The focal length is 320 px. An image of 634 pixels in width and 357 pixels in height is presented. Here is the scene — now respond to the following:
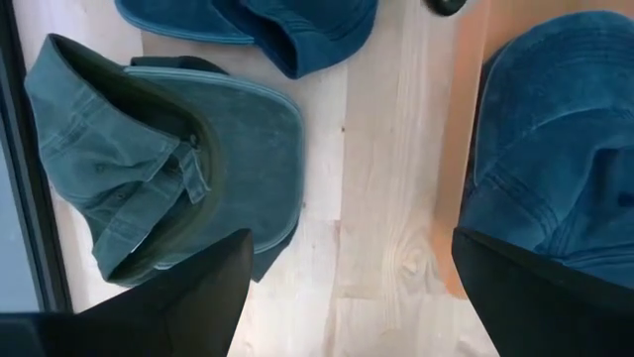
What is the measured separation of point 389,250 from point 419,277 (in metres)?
0.05

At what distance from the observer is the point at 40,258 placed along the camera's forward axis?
32.9cm

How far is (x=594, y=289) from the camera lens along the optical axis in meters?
0.06

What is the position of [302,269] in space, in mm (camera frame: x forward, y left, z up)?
(345, 18, -94)

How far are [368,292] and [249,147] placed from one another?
0.664 ft

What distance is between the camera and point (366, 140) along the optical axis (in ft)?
1.00

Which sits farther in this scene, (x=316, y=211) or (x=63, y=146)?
(x=316, y=211)

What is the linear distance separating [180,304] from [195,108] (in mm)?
212

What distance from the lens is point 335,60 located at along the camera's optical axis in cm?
26.2

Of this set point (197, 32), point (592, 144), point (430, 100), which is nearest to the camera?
point (592, 144)

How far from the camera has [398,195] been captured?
1.052 ft

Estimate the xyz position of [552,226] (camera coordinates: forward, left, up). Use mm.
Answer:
(210, -153, -29)

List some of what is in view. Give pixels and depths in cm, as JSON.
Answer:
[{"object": "table", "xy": [367, 198], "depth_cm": 32.2}, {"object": "hats", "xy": [169, 149], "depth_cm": 23.9}]

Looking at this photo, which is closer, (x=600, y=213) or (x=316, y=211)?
(x=600, y=213)

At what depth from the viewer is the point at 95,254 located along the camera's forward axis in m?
0.27

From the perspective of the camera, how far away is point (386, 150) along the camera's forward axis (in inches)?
12.13

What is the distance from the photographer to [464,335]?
1.200 feet

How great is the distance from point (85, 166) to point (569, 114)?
362 millimetres
